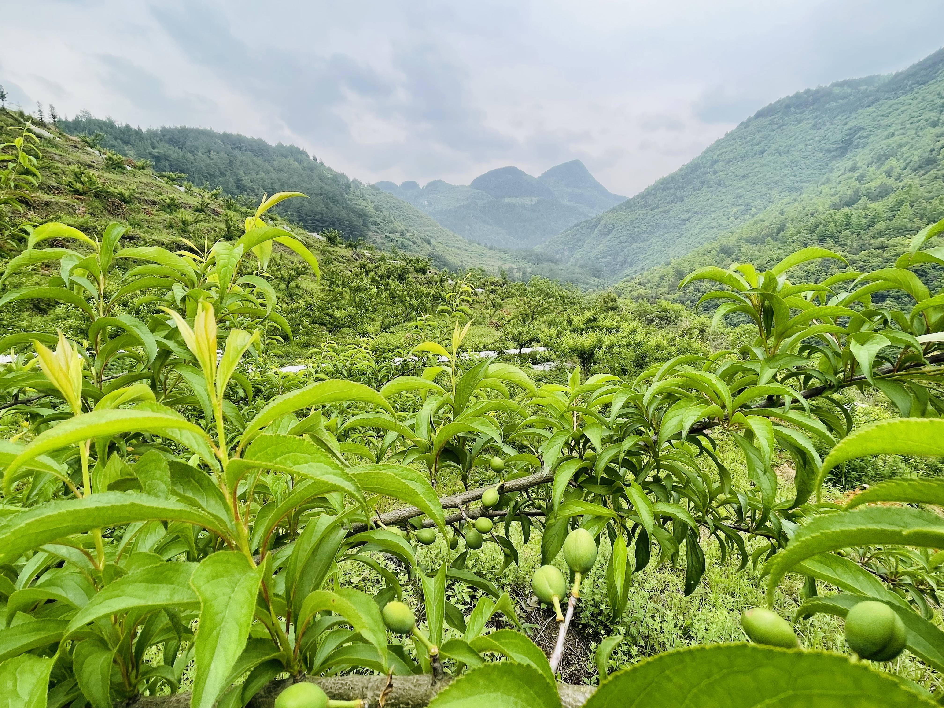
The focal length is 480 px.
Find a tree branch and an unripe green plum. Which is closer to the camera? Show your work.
Tree branch: at (462, 500), depth ~ 48.1 cm
Unripe green plum: at (875, 632), depth ~ 21.2 cm
Compare the depths: 21.2 < 48.1
Closer to the camera: unripe green plum
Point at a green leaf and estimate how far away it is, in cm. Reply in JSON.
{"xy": [313, 398], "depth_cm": 26.7}
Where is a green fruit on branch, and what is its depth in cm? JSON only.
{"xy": [580, 555], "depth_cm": 29.4}
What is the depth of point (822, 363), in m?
0.484
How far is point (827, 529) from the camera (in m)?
0.201
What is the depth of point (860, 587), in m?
0.260
